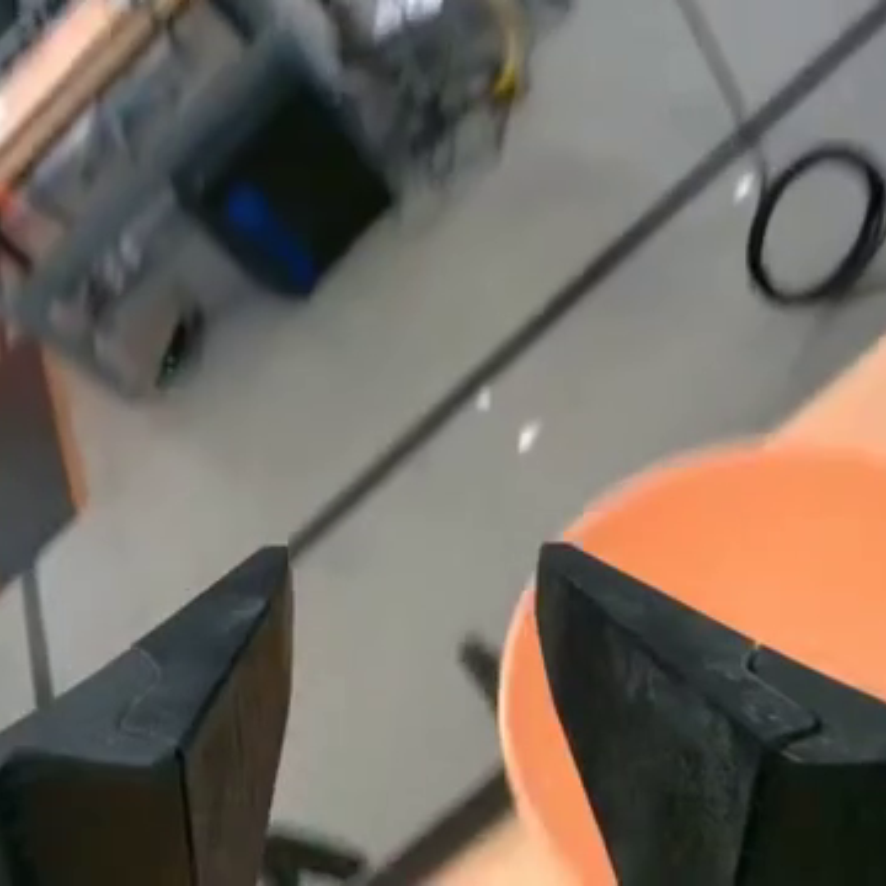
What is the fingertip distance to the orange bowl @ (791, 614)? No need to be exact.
0.17 m
